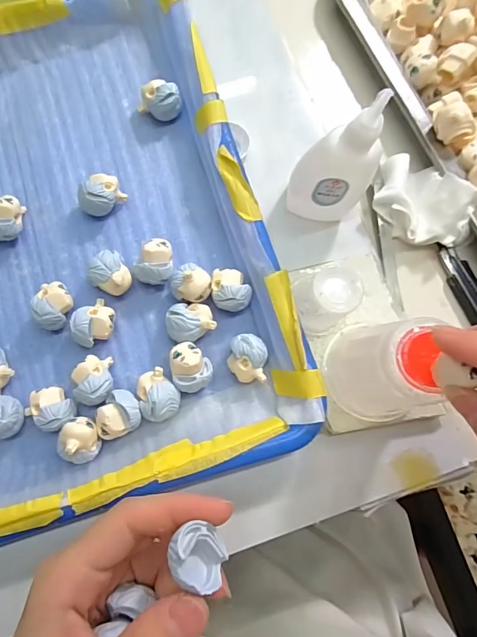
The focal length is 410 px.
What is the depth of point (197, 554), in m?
0.14
